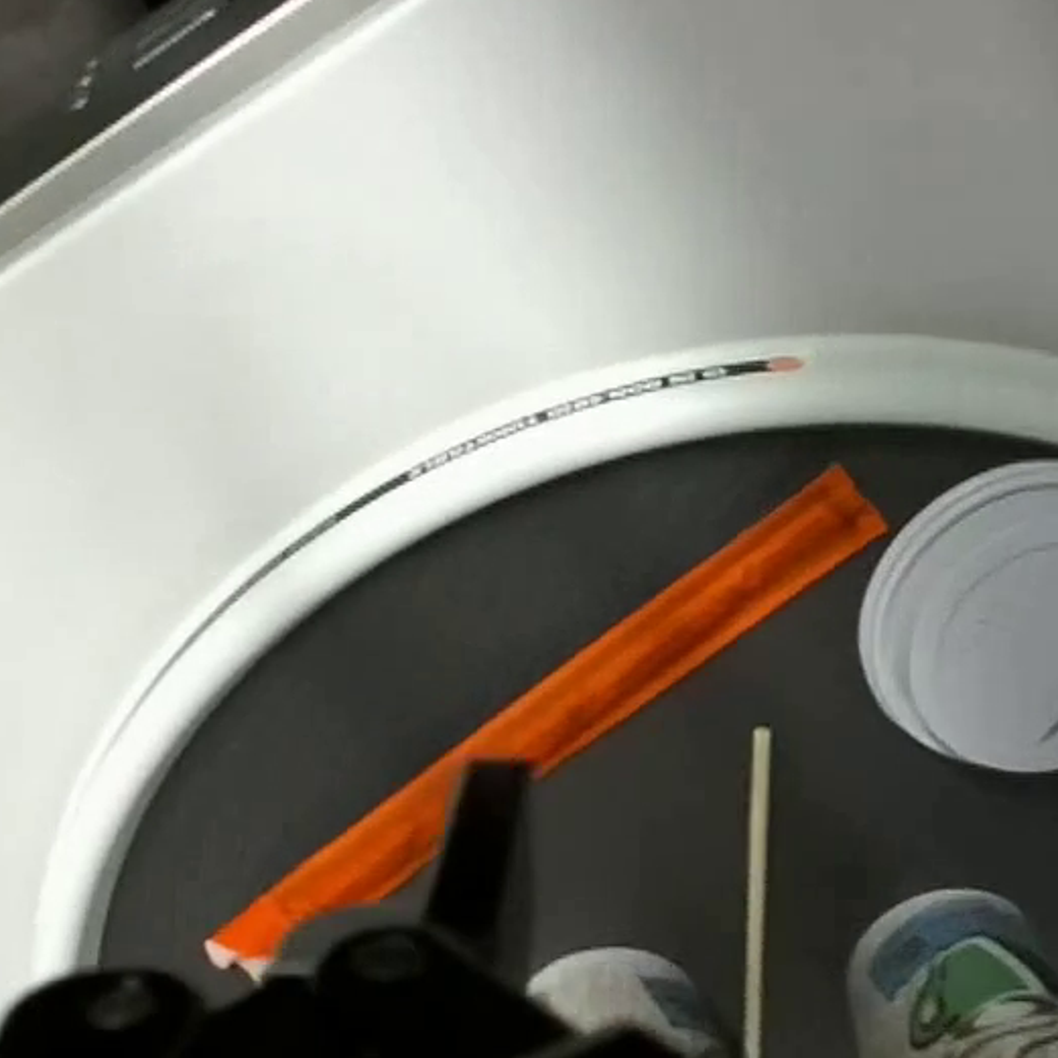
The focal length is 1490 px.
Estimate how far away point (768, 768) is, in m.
0.41
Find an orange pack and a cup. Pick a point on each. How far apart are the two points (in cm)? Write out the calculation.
Orange pack: at (825, 526), depth: about 37.7 cm
Cup: at (987, 1054), depth: about 36.9 cm
Offset in the image plane: about 13.7 cm
Depth offset = 37.7 - 36.9 = 0.8 cm
Straight-line distance = sqrt(offset in the image plane^2 + depth offset^2) = sqrt(13.7^2 + 0.8^2) = 13.7 cm
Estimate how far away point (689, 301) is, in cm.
36.5
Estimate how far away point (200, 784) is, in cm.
40.4
